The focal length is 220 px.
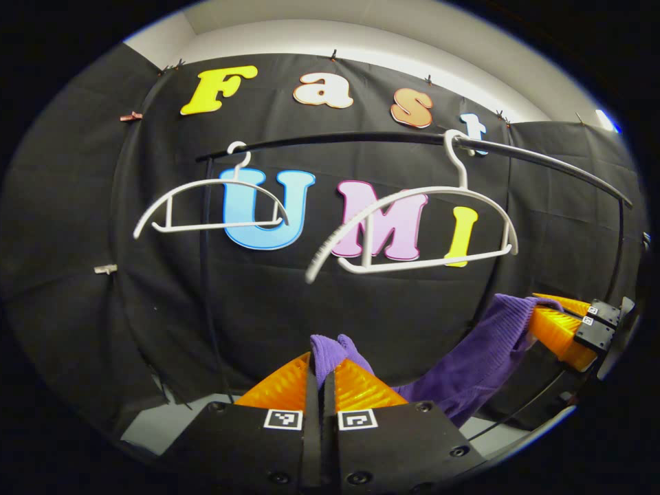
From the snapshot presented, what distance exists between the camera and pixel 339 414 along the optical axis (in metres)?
0.06

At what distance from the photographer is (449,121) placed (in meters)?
0.76

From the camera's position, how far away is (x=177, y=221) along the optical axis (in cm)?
65.0

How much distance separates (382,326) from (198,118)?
46.35 inches

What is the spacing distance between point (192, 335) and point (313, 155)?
0.97 meters

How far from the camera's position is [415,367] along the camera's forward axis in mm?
934

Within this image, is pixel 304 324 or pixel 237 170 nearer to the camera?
pixel 237 170

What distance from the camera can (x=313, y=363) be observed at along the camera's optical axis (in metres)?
0.12

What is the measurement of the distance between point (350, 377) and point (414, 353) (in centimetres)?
102.7

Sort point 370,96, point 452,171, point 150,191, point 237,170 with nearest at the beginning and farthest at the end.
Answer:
point 237,170 → point 150,191 → point 370,96 → point 452,171

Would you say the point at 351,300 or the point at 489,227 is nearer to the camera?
the point at 351,300

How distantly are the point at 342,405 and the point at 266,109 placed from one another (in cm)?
88.2

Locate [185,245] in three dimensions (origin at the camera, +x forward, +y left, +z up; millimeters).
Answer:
(673, 523, 13)

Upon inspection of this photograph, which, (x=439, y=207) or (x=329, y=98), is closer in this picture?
(x=329, y=98)

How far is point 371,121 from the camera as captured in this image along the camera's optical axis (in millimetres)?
710

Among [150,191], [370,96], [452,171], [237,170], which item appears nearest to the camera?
[237,170]

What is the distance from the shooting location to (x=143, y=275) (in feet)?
2.12

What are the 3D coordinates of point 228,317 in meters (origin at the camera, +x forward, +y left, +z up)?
(0.730, 0.382, -0.304)

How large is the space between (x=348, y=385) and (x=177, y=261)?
829 mm

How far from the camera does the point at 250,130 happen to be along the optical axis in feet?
2.07

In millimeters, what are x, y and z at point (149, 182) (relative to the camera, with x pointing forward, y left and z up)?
(580, 669, 283)

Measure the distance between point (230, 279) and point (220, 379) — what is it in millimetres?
676

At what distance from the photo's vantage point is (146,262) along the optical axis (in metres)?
0.65
